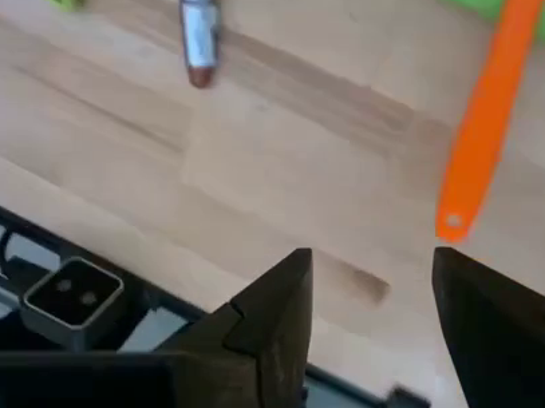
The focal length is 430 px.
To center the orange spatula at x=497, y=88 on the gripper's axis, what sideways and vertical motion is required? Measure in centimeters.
4.8 centimeters to the right, 3.6 centimeters up
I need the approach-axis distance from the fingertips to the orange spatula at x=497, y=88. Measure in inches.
2.3 inches
